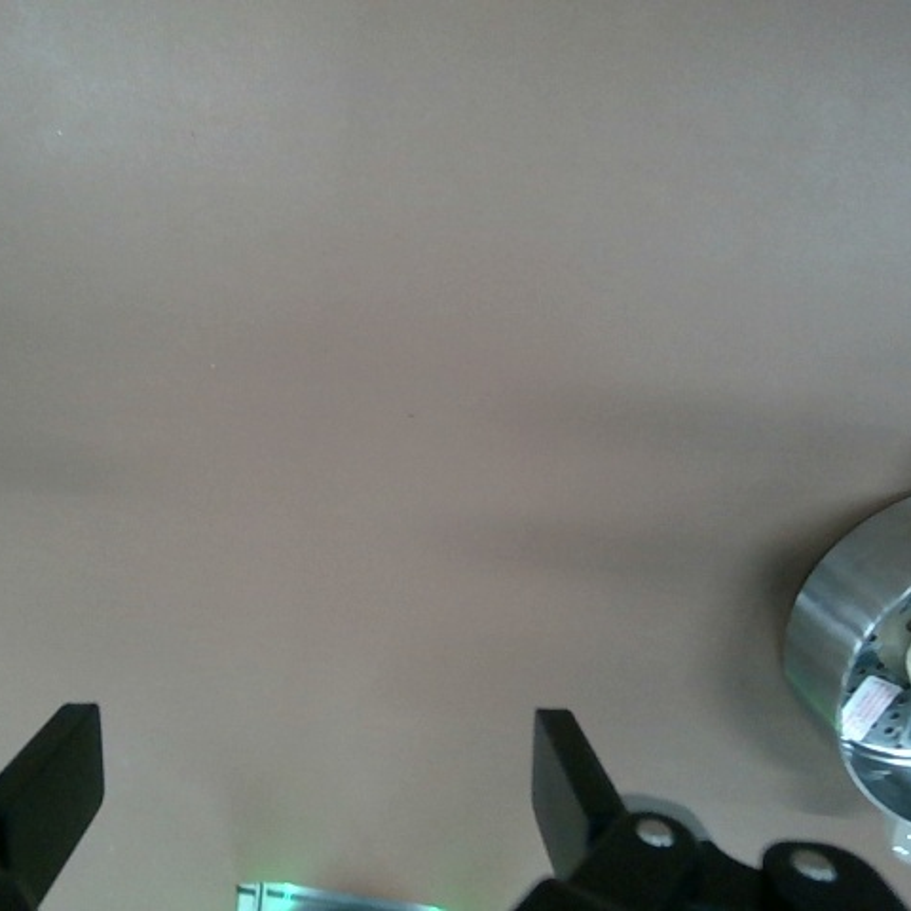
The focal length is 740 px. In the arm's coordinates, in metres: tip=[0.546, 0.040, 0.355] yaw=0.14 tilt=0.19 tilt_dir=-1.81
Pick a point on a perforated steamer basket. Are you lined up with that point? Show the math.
Perforated steamer basket: pixel (896, 574)
Where the gripper would land: (388, 396)
Gap right in the image ≈ 0.322 m
Gap up in the image ≈ -0.101 m
Image right, in the arm's axes = (cos(yaw), sin(yaw)) = (cos(0.14), sin(0.14)) = (0.990, 0.140)
Image up, in the arm's axes = (-sin(yaw), cos(yaw)) = (-0.140, 0.990)
Move = gap right * image right + gap up * image up = 0.322 * (0.990, 0.140) + (-0.101) * (-0.140, 0.990) = (0.333, -0.055) m
Target = tip + move = (0.546, 0.040) + (0.333, -0.055) = (0.879, -0.015) m
Distance to move = sqrt(0.333^2 + (-0.055)^2) = 0.338 m
Lined up (within 0.02 m)? 0.338 >= 0.02, so no
